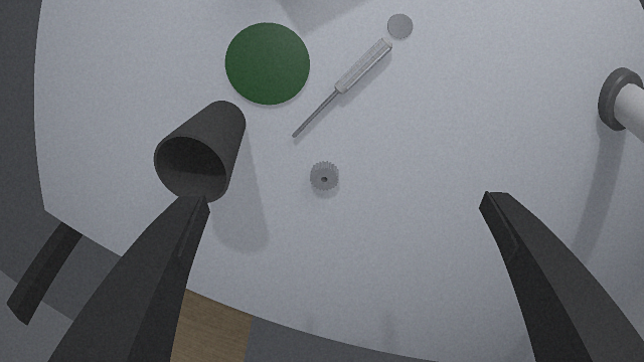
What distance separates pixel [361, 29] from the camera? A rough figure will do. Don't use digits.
twenty-seven centimetres
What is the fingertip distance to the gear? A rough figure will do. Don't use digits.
twenty-six centimetres
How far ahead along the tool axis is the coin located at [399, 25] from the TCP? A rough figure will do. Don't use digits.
twenty-two centimetres
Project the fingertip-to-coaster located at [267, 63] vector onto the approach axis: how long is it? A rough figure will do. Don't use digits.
twenty-three centimetres
